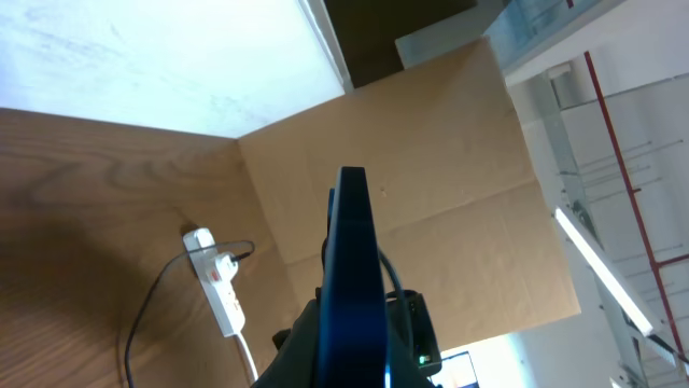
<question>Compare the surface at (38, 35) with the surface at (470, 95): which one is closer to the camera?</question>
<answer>The surface at (38, 35) is closer to the camera.</answer>
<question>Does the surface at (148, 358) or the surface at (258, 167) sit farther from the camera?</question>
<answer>The farther one is the surface at (258, 167).</answer>
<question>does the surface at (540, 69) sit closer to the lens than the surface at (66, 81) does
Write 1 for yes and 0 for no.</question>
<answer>0</answer>
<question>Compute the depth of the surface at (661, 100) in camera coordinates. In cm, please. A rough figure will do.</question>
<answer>284 cm.</answer>
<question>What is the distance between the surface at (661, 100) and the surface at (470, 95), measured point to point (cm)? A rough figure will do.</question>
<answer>It comes to 297 cm.</answer>
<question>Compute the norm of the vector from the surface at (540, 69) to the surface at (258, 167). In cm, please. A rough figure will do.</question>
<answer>293 cm or so.</answer>
